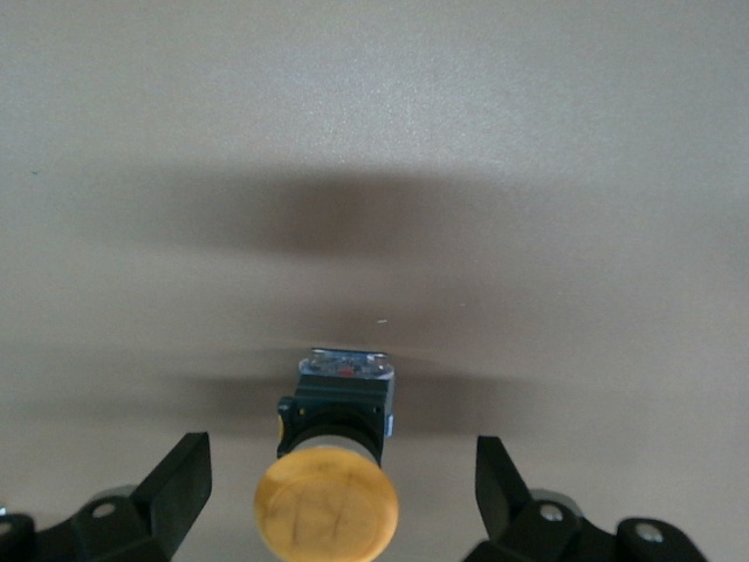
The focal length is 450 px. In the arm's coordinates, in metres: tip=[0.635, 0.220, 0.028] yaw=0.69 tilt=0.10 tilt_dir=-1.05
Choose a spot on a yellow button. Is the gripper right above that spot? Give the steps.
Yellow button: at (328, 505)
Going straight down, the gripper lands at: (347, 447)
Gap right in the image ~ -0.001 m
Gap up in the image ~ 0.013 m, after correcting for the viewing angle (in raw pixels, the point is below the landing spot)
Image right, in the arm's axes = (cos(yaw), sin(yaw)) = (cos(0.69), sin(0.69)) = (0.771, 0.637)
Image up, in the arm's axes = (-sin(yaw), cos(yaw)) = (-0.637, 0.771)
Move = gap right * image right + gap up * image up = -0.001 * (0.771, 0.637) + 0.013 * (-0.637, 0.771) = (-0.009, 0.009) m
Target = tip + move = (0.635, 0.220) + (-0.009, 0.009) = (0.626, 0.229) m
Length of the move = sqrt((-0.009)**2 + 0.009**2) = 0.013 m
Lined up (within 0.02 m)? 0.013 < 0.02, so yes
